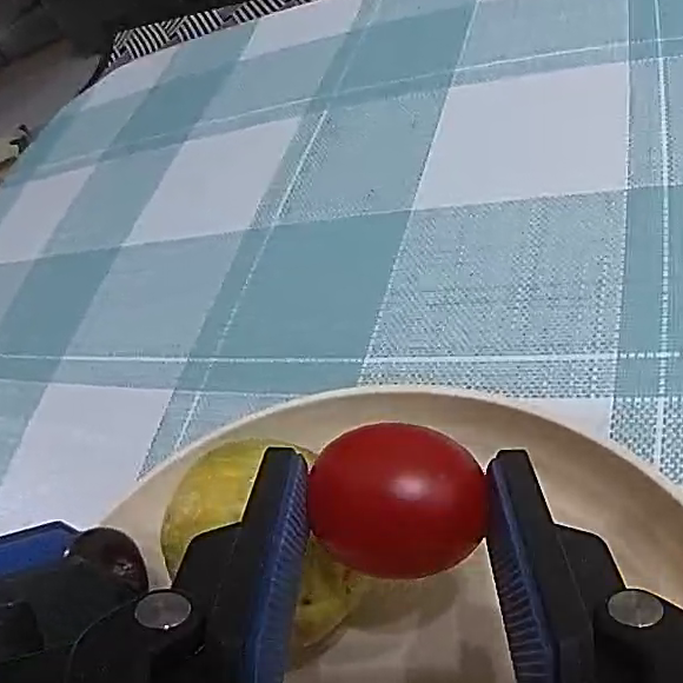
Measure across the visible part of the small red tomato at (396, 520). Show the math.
Real span ≈ 2.6 cm
Edge pixels: (396, 423), (396, 578)
Span in the image = 578 - 423 = 155 px
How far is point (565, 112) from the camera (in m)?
0.257
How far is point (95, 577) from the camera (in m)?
0.142
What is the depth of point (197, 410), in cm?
23.7
